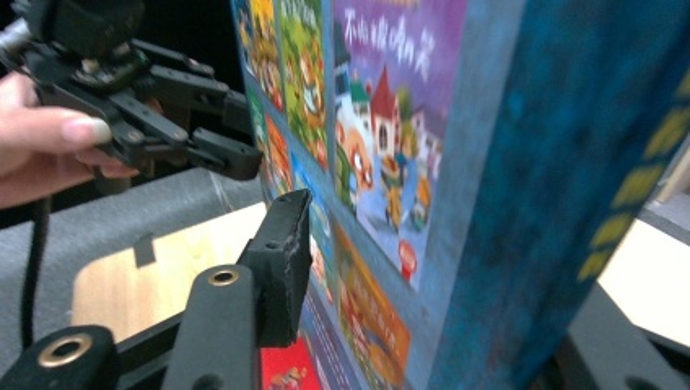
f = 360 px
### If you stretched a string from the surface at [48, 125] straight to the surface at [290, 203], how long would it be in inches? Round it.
7 in

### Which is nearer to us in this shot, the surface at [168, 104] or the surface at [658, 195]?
The surface at [168, 104]

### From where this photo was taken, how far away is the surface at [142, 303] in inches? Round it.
14 in

